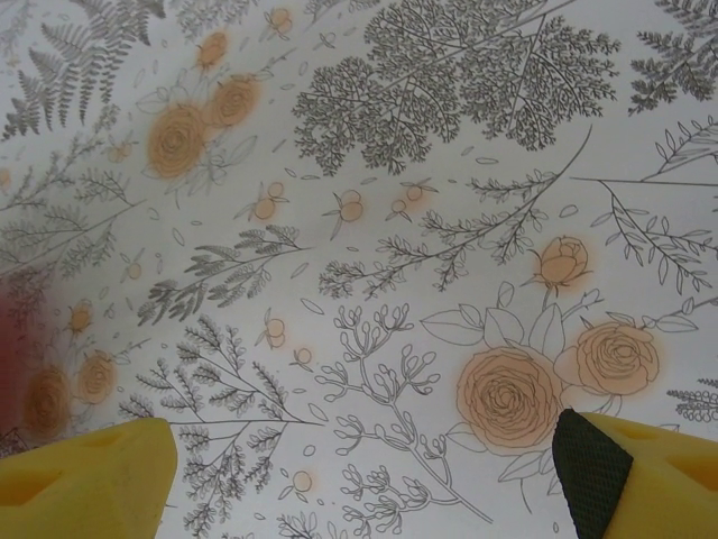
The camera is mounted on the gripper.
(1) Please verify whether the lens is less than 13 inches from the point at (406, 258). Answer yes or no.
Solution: Yes.
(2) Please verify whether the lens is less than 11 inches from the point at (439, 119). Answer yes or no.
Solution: Yes.
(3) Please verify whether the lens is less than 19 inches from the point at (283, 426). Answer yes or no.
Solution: Yes.
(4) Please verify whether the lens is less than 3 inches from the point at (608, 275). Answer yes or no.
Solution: No.
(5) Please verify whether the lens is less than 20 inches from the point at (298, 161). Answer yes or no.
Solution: Yes.
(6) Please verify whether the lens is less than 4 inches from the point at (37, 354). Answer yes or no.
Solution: No.
